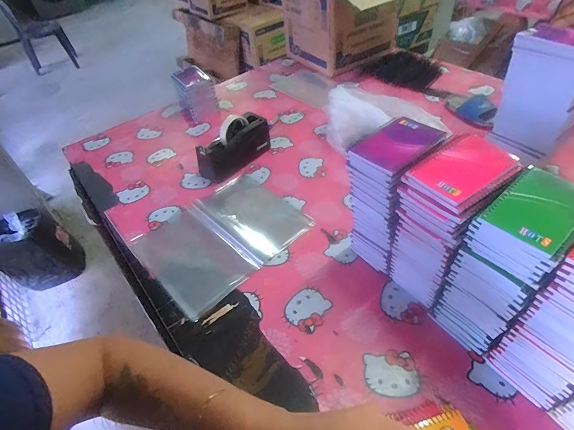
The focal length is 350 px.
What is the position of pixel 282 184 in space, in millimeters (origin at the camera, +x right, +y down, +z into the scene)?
(-12, -77, 886)

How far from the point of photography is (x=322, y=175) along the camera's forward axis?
0.897 m

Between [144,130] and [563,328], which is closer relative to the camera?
[563,328]

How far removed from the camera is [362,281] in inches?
25.85

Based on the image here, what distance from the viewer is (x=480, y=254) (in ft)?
1.452

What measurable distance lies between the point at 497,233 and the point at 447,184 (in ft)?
0.285

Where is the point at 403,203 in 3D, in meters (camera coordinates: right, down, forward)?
(0.170, -0.017, 0.509)

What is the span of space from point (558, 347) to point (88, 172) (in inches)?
45.00

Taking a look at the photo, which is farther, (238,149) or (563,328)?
(238,149)

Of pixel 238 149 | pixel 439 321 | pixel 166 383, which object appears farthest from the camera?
pixel 238 149

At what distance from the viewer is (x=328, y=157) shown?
93.0 centimetres

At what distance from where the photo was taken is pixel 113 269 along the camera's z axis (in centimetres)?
190.9

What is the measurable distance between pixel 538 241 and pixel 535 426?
0.934 ft

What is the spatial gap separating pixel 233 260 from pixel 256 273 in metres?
0.060

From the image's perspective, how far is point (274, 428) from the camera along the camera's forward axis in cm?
24.9

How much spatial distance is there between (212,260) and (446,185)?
0.479m

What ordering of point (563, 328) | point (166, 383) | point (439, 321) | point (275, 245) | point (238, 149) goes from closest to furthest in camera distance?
1. point (166, 383)
2. point (563, 328)
3. point (439, 321)
4. point (275, 245)
5. point (238, 149)

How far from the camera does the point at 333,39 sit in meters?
1.233

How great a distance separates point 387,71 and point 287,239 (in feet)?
2.733

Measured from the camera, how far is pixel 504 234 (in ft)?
1.312

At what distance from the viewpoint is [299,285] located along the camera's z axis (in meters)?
0.664

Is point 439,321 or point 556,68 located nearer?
point 439,321

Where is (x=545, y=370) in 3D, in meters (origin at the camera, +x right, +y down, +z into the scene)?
(0.338, 0.204, 0.457)
